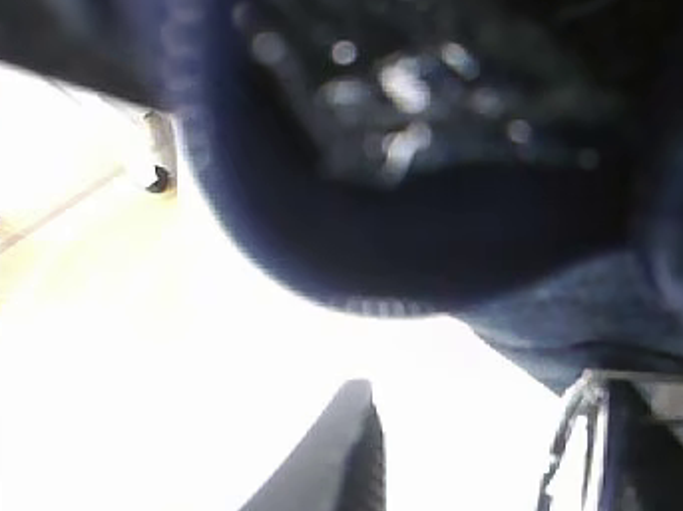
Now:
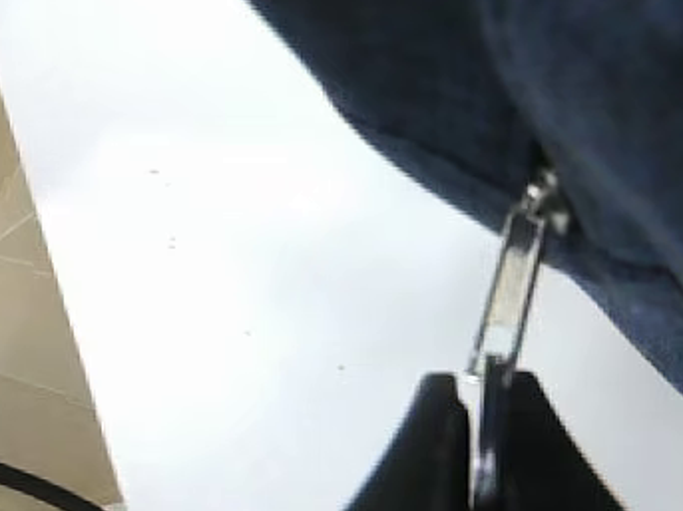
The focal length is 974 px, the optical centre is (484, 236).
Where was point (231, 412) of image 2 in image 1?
out of view
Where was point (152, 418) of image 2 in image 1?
out of view
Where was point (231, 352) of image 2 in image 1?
out of view
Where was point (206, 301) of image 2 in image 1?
hidden
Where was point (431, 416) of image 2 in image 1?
on the gripper
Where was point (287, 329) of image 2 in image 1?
out of view
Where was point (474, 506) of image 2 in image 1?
on the gripper
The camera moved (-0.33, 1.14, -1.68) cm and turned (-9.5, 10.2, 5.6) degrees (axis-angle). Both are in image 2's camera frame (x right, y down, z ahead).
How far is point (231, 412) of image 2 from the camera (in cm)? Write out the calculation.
Match in image 1: out of view, so can't triangulate
Estimated depth ≈ 22.4 cm
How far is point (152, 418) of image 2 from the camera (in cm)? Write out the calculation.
Match in image 1: out of view, so can't triangulate
Estimated depth ≈ 23.2 cm
